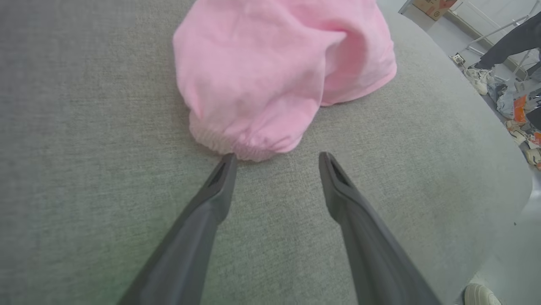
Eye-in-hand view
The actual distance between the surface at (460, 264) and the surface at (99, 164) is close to 27.6 cm.
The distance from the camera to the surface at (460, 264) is 16.9 cm.
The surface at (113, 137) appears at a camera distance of 10.8 cm.
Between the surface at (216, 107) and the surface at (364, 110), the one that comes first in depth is the surface at (216, 107).
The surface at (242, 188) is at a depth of 12.4 cm.
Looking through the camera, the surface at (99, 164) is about 10.1 cm away.
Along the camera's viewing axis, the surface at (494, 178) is 25.1 cm out.
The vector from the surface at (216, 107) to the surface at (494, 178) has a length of 35.5 cm.
